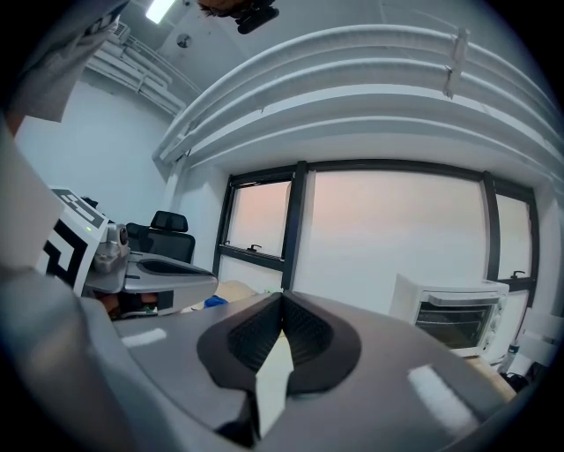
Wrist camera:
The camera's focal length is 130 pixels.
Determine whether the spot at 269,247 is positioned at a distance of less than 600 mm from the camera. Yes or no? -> No.
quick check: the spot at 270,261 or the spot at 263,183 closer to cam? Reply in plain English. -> It looks like the spot at 270,261 is nearer.
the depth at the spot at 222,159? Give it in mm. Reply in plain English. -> The spot at 222,159 sits about 1220 mm away.
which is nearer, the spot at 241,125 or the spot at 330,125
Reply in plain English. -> Closer: the spot at 330,125
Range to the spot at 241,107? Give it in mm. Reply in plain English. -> The depth is 731 mm.
